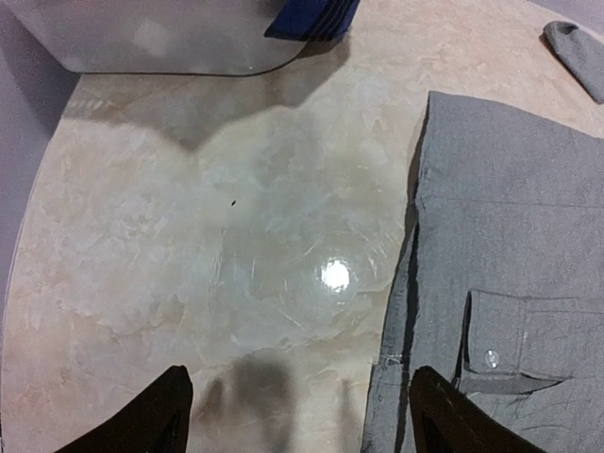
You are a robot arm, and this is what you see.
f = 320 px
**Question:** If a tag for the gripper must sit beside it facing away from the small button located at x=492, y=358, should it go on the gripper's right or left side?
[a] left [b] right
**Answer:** [a] left

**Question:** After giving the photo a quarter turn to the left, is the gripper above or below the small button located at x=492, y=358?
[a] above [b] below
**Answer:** [b] below

